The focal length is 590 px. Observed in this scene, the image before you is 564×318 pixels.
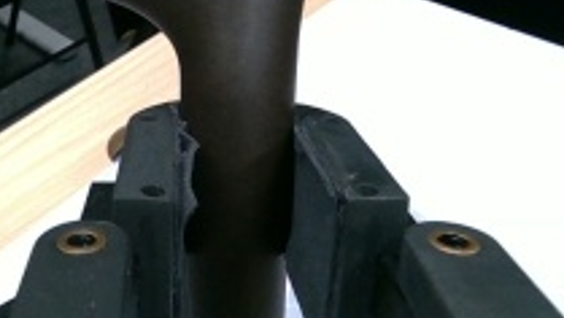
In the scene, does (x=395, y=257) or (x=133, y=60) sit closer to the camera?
(x=395, y=257)

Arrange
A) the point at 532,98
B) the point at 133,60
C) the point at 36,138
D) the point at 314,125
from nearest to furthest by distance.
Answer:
the point at 314,125 < the point at 36,138 < the point at 532,98 < the point at 133,60

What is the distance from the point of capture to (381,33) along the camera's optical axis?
1.464ft

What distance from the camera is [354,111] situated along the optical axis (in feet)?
1.256

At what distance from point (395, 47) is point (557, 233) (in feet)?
0.566

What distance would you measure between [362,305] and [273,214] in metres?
0.024

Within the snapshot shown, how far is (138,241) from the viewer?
0.076 metres

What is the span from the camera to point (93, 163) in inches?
14.26

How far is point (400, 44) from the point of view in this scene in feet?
1.439

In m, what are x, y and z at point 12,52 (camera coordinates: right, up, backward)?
(-0.711, 0.282, -1.456)

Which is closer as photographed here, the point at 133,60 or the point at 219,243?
the point at 219,243

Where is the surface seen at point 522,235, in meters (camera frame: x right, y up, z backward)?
(0.122, -0.040, -0.323)

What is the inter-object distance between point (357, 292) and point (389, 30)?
39.1 cm

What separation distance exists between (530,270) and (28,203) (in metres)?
0.275

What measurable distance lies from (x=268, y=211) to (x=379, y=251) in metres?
0.025

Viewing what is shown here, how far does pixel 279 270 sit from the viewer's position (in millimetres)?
105

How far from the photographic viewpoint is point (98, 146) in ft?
1.224

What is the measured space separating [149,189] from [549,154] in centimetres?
33.7

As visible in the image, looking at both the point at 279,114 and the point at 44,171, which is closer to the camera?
the point at 279,114

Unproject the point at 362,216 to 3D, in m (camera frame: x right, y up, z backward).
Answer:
(0.010, -0.008, -0.080)

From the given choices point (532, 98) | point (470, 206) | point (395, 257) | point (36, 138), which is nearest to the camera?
point (395, 257)

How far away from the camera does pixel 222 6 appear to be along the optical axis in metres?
0.091

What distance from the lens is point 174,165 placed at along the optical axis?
0.277ft
